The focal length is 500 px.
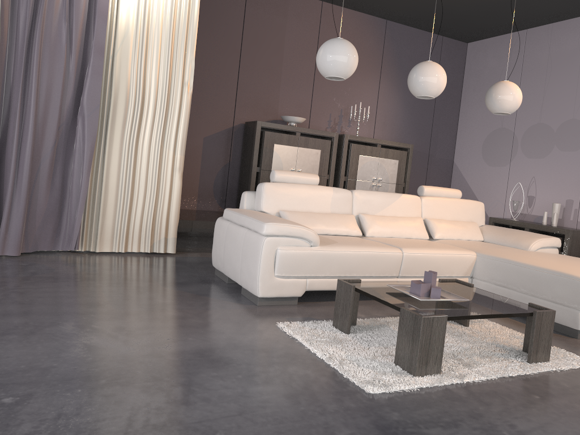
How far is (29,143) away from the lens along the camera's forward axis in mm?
3727

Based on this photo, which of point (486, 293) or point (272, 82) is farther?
point (272, 82)

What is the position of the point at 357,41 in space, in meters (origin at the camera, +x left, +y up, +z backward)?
(-0.88, 1.96, -6.52)

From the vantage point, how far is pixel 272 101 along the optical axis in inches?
238

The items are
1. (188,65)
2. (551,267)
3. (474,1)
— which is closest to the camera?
(551,267)

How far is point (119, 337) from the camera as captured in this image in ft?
7.69

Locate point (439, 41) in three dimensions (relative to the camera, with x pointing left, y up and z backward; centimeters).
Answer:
(-213, 215, -713)

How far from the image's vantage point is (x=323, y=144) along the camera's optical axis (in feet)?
19.5

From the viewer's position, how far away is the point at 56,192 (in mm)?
3957

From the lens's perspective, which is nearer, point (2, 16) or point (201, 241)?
point (2, 16)

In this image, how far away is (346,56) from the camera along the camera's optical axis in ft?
11.5

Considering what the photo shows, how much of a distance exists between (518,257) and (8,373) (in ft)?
10.6

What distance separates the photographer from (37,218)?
12.7 feet

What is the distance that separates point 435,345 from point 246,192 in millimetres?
2030

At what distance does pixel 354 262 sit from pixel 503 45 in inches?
192

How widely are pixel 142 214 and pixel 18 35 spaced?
1.66 meters

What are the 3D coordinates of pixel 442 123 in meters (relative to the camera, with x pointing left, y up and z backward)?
(-2.21, 1.00, -7.28)

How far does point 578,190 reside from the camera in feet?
18.7

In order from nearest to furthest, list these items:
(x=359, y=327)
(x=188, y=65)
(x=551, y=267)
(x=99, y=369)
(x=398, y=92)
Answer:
(x=99, y=369) < (x=359, y=327) < (x=551, y=267) < (x=188, y=65) < (x=398, y=92)

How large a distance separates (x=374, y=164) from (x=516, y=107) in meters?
2.18

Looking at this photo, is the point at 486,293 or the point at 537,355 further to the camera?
the point at 486,293

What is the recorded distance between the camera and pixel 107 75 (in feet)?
13.5

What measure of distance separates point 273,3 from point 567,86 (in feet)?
11.8
